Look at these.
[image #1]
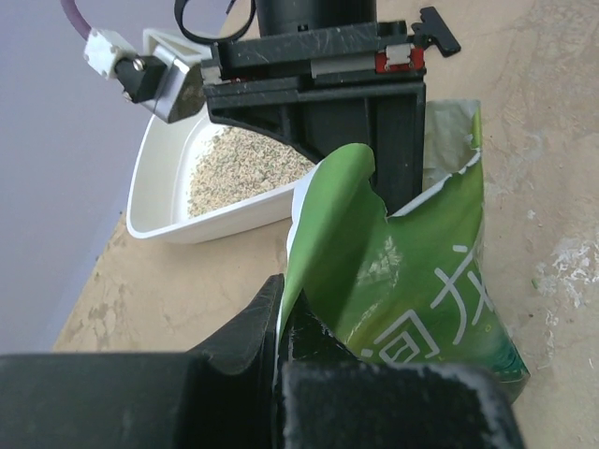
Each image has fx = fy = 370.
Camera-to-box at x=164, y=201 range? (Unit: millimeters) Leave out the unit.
553
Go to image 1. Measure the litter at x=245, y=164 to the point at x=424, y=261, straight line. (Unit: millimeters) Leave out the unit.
404
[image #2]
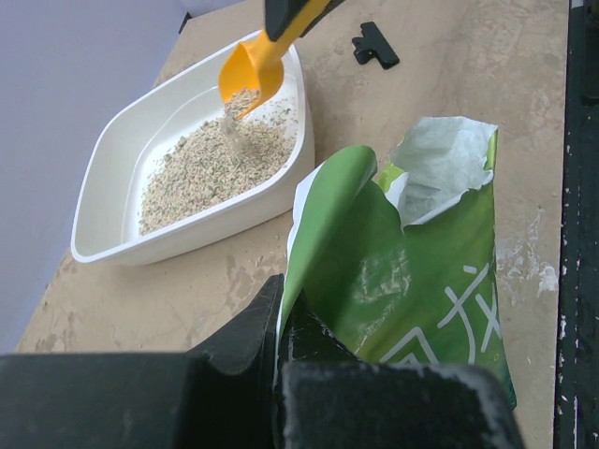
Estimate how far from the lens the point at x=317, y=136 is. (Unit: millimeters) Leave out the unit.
465
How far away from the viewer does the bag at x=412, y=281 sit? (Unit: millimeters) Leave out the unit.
139
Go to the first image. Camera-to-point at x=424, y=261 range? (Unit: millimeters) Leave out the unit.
141
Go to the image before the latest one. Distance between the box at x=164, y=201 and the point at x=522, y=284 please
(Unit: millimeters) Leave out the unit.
477
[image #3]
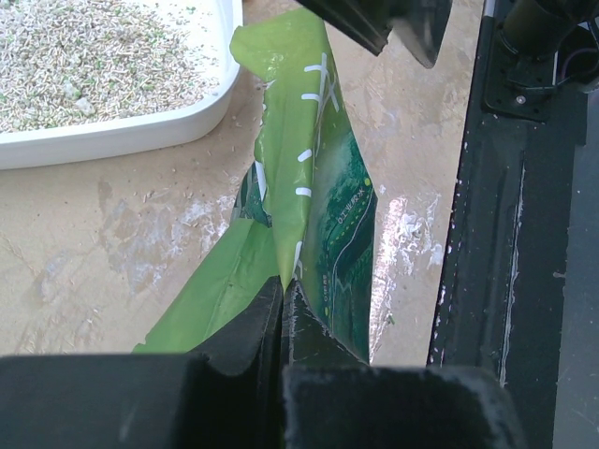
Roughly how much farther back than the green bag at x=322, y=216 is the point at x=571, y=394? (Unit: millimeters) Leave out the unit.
119
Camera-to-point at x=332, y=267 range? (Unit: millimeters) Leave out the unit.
208
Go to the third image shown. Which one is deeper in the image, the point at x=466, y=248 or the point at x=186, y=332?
point at x=466, y=248
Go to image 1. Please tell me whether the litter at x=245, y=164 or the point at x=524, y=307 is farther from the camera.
litter at x=245, y=164
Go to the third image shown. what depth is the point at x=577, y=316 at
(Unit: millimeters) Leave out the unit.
327
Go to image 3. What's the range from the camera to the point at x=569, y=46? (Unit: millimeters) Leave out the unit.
408
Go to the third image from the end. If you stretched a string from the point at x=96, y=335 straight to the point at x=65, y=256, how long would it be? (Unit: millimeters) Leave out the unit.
165
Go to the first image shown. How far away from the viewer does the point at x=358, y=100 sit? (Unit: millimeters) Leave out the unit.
161
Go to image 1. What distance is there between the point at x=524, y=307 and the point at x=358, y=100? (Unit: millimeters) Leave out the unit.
242
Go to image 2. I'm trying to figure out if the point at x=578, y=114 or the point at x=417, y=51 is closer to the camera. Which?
point at x=578, y=114
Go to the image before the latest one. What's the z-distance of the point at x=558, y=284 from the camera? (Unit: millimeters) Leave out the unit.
279
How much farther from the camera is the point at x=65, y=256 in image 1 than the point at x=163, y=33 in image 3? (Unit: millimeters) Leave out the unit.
233
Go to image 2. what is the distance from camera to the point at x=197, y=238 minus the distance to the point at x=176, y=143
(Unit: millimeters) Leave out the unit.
-165
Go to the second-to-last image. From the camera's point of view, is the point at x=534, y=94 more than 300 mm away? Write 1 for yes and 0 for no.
1
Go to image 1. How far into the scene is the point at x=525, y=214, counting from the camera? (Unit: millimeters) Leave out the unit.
328
